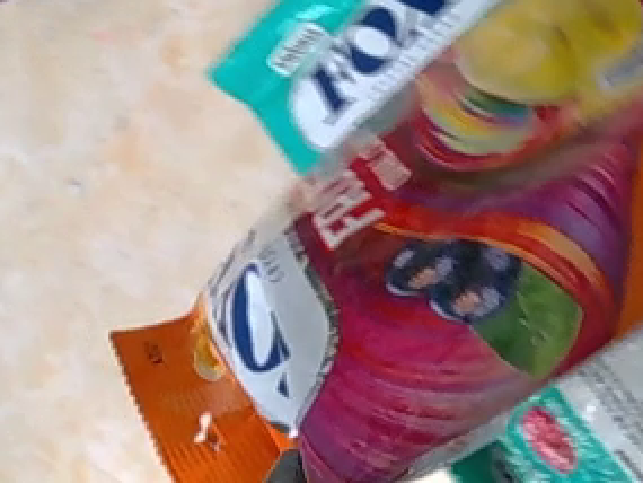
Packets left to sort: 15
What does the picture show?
A blurry close-up shows several colourful candy or snack packets over a pale, mottled surface.
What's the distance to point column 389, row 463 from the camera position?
0.122 m.
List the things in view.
Purple, orange and teal packets, pale surface
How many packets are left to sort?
There are 15 packets left to sort.
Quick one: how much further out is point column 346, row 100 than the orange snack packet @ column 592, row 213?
0.157 m.
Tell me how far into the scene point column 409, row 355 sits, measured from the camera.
0.122 m.
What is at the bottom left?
The end of an orange packet
